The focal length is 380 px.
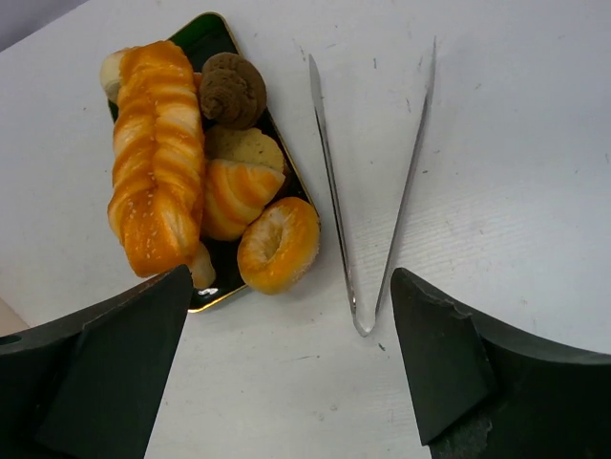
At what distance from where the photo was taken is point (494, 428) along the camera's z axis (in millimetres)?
71

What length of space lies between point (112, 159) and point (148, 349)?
0.44 metres

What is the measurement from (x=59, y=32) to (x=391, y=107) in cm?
51.8

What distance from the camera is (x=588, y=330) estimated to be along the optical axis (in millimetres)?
289

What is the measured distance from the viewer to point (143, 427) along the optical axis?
110 millimetres

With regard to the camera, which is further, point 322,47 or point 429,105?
point 322,47

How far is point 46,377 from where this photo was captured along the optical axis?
0.224 ft

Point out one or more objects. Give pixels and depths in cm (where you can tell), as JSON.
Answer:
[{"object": "long ridged loaf", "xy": [153, 163], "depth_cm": 31.3}, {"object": "ring-shaped bun", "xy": [276, 243]}]

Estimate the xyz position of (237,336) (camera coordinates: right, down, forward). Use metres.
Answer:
(-0.072, 0.105, 0.390)

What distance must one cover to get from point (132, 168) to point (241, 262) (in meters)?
0.12

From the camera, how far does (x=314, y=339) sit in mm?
362

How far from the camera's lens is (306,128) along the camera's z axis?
39.5cm

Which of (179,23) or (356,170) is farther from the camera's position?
(179,23)

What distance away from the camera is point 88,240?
477mm

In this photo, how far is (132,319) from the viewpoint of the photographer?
0.333 ft

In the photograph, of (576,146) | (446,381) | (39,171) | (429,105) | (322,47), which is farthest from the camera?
(39,171)

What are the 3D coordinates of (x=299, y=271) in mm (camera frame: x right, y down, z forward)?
(-5, 29, 305)

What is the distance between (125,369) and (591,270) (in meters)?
0.34
